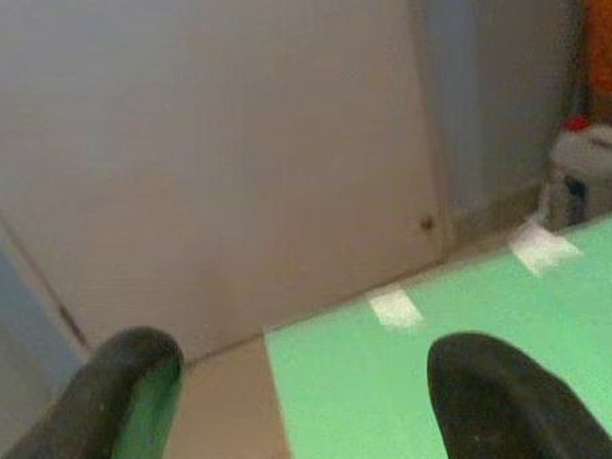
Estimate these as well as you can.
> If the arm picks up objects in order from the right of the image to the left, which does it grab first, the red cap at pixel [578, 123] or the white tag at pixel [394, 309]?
the red cap
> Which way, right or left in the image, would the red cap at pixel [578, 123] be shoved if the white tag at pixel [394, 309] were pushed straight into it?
right
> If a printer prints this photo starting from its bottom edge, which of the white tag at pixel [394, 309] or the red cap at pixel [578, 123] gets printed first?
the white tag
